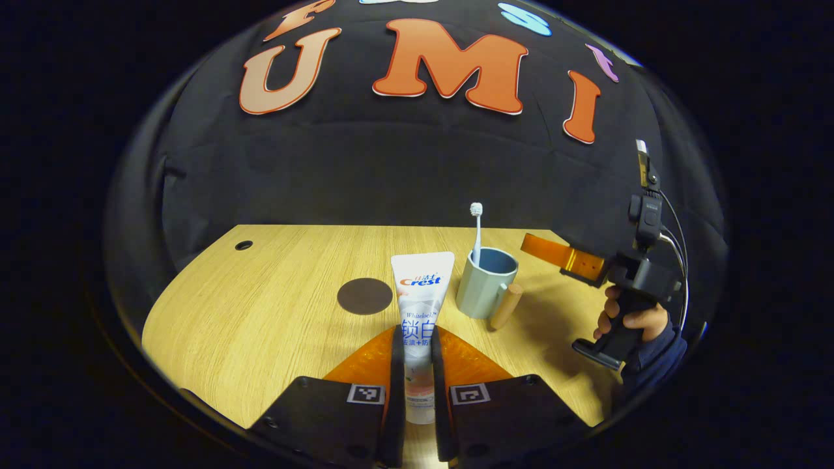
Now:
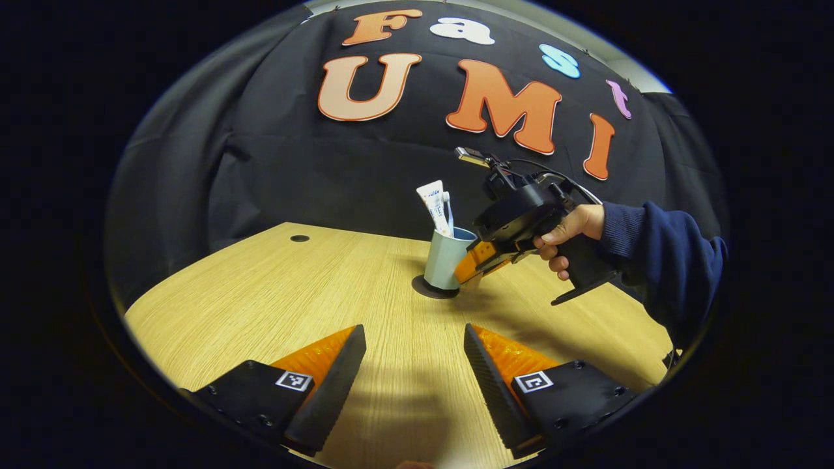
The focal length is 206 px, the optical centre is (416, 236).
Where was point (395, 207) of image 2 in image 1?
[334, 192]
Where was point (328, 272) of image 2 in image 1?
[267, 275]
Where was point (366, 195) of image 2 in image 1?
[302, 184]
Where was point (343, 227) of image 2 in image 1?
[289, 217]
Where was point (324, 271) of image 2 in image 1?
[264, 274]
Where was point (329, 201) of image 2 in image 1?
[271, 195]
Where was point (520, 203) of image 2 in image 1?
moved
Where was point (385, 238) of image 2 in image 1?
[329, 223]
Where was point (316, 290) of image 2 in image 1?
[255, 296]
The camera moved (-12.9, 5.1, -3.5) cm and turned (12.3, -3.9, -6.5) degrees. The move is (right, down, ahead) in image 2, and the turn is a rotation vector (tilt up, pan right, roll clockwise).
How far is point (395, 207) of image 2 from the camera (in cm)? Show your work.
Same point in image 1: (334, 192)
Lens distortion: too large to triangulate
Estimated depth ≈ 63.5 cm
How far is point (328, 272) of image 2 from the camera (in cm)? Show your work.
Same point in image 1: (267, 275)
Lens distortion: too large to triangulate
Estimated depth ≈ 38.2 cm
